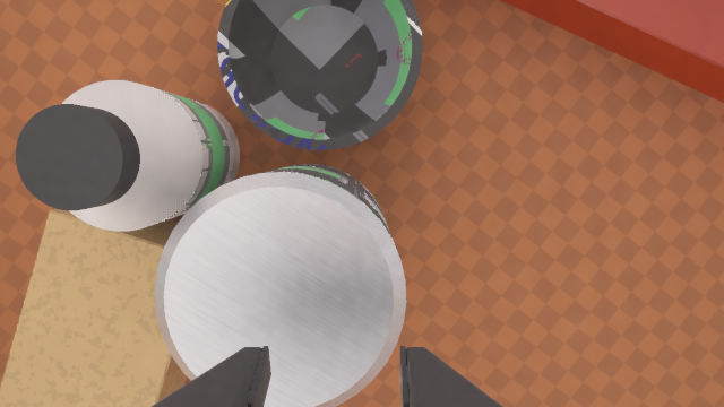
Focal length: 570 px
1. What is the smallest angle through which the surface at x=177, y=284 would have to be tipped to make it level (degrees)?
0 deg.
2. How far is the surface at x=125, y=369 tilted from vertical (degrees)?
90 deg.
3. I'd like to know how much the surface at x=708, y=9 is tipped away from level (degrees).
0 deg.
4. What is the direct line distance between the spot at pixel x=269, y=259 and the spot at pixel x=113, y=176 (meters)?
0.050 meters.
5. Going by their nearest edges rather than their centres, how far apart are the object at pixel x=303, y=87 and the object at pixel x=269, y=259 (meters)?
0.007 meters.
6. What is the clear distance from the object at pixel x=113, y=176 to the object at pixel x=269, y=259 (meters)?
0.009 meters.
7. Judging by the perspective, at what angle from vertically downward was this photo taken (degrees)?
5 deg.
